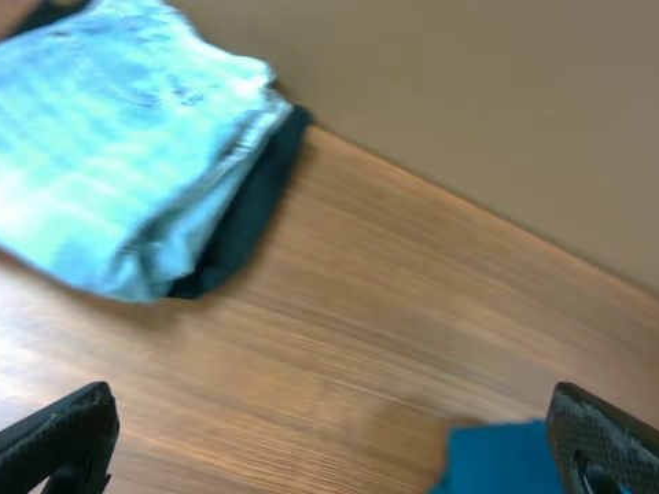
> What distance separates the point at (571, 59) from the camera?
Around 386 millimeters
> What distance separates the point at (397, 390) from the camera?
Around 429 millimeters
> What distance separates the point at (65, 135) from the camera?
Around 354 millimeters
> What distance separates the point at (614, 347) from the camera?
Around 555 millimeters
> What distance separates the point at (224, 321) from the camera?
Around 401 millimeters
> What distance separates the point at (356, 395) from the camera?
Around 412 millimeters
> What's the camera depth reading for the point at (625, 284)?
Around 614 millimeters
